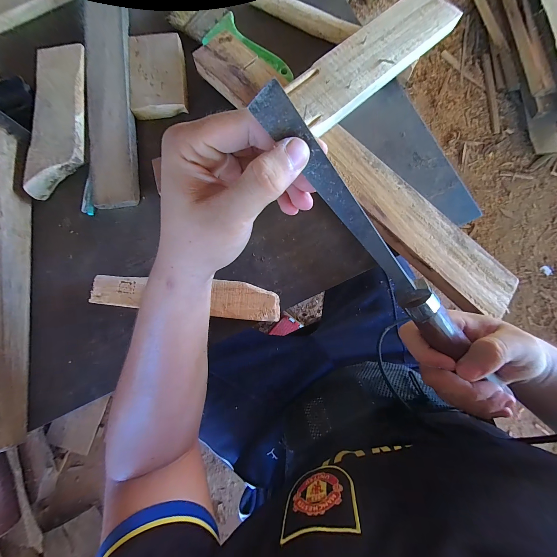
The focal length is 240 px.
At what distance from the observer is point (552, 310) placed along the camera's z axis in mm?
997

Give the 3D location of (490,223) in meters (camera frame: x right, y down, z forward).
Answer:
(0.925, -0.238, 1.056)

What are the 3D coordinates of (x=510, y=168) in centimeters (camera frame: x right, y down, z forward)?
(103.2, -48.9, 107.5)

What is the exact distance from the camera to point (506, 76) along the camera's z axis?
108.6cm

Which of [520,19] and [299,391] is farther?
[520,19]

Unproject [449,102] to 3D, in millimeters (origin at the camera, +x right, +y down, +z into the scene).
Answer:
(797, -821, 1129)

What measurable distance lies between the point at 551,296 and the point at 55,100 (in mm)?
1597

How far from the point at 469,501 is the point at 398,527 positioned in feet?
0.186

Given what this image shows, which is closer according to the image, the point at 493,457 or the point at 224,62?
the point at 493,457

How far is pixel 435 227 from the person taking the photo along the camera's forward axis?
0.898 feet

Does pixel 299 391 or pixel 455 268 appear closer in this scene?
pixel 455 268

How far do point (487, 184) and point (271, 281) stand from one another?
1296mm

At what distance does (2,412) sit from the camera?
9.86 inches

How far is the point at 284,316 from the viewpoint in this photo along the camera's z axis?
81.5 cm

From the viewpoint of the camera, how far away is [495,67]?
3.608 ft

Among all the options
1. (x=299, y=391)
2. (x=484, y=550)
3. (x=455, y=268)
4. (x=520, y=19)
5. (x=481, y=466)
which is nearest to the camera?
(x=484, y=550)

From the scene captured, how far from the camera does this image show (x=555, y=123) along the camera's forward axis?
1016 mm

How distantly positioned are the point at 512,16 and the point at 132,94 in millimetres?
1635

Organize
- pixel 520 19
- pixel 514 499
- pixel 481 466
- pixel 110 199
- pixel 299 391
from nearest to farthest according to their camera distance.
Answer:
1. pixel 514 499
2. pixel 481 466
3. pixel 110 199
4. pixel 299 391
5. pixel 520 19

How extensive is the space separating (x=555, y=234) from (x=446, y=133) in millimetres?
638

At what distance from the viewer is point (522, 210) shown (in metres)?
1.061

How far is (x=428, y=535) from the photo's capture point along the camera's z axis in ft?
0.534
